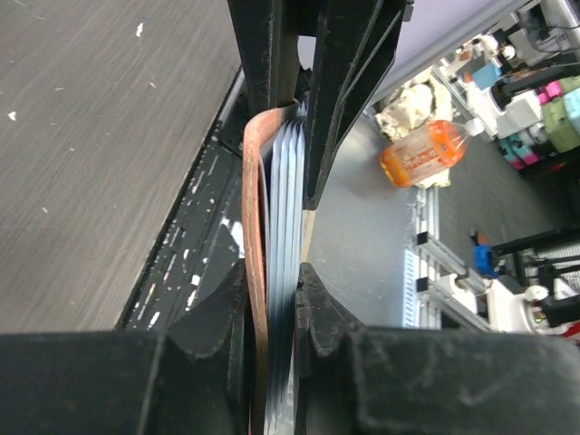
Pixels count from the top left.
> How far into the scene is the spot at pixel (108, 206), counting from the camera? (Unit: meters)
Roughly 0.429m.
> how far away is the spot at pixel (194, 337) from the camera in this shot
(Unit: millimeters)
Roughly 76mm.
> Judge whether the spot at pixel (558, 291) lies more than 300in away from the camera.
No.
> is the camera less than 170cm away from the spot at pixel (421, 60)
Yes.
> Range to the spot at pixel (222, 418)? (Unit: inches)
Roughly 2.8in.
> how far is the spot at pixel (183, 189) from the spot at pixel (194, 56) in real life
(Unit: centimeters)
Roughly 23.2cm.
